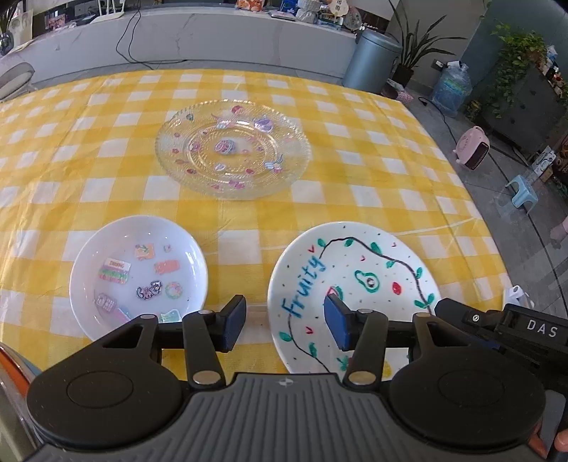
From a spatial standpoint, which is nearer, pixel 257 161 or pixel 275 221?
pixel 275 221

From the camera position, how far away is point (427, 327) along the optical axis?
8.2 cm

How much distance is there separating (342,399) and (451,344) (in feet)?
0.17

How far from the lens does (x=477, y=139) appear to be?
1.09 metres

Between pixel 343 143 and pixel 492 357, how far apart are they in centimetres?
28.6

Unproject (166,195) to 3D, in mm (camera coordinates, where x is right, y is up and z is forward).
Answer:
(-98, 35, 202)

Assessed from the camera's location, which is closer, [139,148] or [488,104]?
[139,148]

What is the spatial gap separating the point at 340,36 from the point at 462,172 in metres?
1.04

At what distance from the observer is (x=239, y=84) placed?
0.33 m

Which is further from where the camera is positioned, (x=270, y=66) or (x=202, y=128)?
(x=270, y=66)

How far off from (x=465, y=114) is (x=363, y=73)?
148.1cm

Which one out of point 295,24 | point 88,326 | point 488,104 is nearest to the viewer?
point 88,326

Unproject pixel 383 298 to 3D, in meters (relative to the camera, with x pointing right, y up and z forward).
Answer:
(0.076, -0.047, 0.191)

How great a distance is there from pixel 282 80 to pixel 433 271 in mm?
343

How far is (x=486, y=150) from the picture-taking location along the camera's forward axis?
42.69 inches

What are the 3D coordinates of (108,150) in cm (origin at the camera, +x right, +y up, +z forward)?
(-17.8, 8.8, 21.3)

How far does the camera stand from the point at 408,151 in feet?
1.09

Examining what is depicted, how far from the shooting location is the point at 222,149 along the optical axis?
0.24m

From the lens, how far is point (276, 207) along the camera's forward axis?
0.22 meters

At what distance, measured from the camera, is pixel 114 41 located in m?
0.93

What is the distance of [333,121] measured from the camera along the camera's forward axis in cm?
32.4

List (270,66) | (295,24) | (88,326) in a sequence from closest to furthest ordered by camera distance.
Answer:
(88,326) < (295,24) < (270,66)

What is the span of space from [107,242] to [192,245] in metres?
0.07
